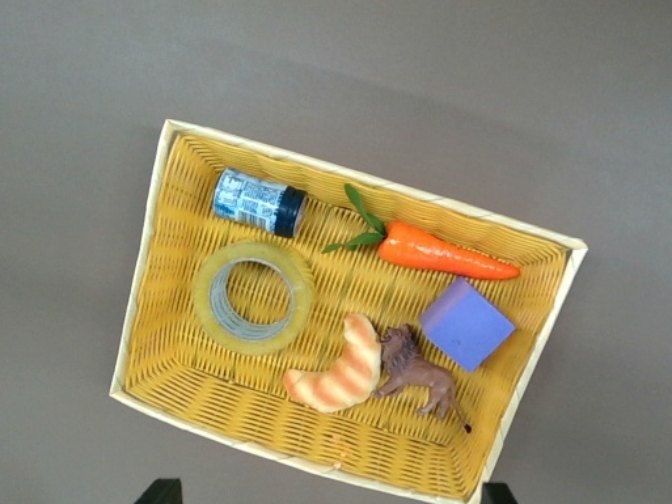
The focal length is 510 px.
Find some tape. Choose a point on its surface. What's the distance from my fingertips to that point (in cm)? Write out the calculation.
Where the fingertips would meet: at (336, 494), depth: about 16.4 cm
Tape: at (225, 326), depth: about 50.0 cm
Ahead = object depth - fingertip depth = 50.0 - 16.4 = 33.6 cm
Right of the fingertips: about -13.1 cm
Down from the fingertips: about -4.3 cm
Distance = sqrt(ahead^2 + right^2 + down^2) = sqrt(33.6^2 + (-13.1)^2 + (-4.3)^2) = 36.3 cm
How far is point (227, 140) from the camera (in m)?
0.442
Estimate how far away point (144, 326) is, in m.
0.511
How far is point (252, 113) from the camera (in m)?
0.500
